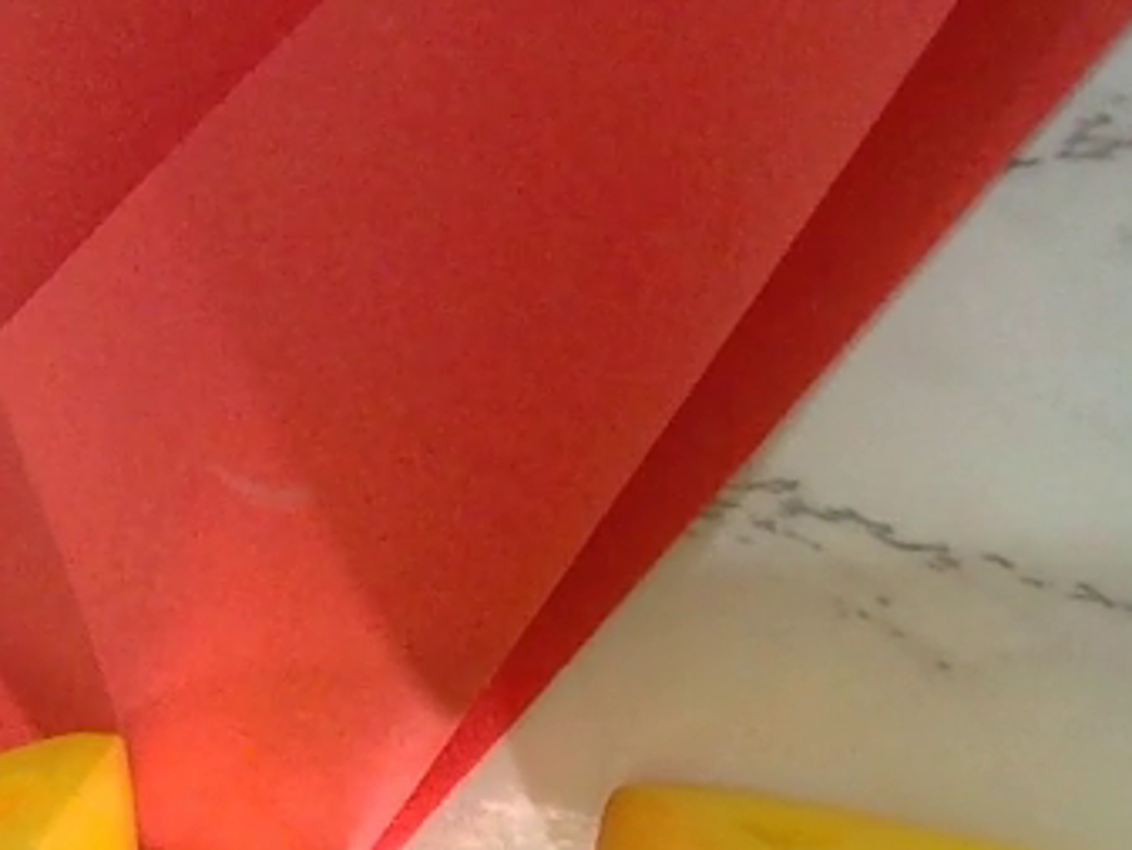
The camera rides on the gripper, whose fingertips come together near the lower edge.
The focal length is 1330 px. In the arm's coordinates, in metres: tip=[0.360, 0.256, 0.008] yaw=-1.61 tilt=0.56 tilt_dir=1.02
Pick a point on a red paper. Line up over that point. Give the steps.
Red paper: pixel (290, 448)
Where the gripper would land: (397, 810)
Gap right in the image ~ -0.005 m
Gap up in the image ~ 0.028 m
Image right, in the arm's axes = (cos(yaw), sin(yaw)) = (cos(-1.61), sin(-1.61)) = (-0.039, -0.999)
Image up, in the arm's axes = (-sin(yaw), cos(yaw)) = (0.999, -0.039)
Move = gap right * image right + gap up * image up = -0.005 * (-0.039, -0.999) + 0.028 * (0.999, -0.039) = (0.028, 0.004) m
New position = tip + move = (0.360, 0.256) + (0.028, 0.004) = (0.388, 0.260) m
Distance to move = sqrt(0.028**2 + 0.004**2) = 0.028 m
Lined up to begin with (within 0.02 m)? 0.028 >= 0.02, so no
